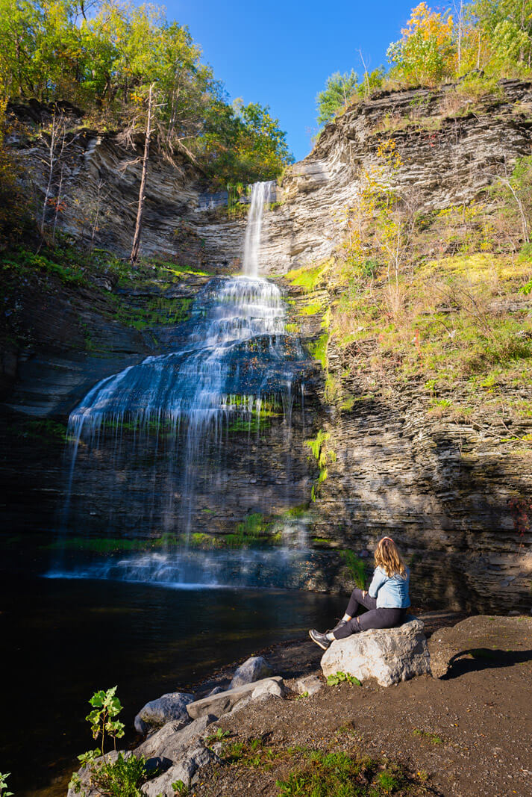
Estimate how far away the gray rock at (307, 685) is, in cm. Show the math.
Opposite edges: (295, 685), (323, 685)
True span ≈ 30.4 cm
Apparent span = 323 - 295 = 28 px
Focal length ≈ 400 px
Depth = focal length × true span / apparent span = 400 × 30.4 / 28 = 434.3 cm
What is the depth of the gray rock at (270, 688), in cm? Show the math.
Opposite edges: (251, 694), (284, 689)
True span ≈ 37.5 cm
Apparent span = √((284 - 251)² + (694 - 689)²) = 33 px
Depth = focal length × true span / apparent span = 400 × 37.5 / 33 = 454.5 cm
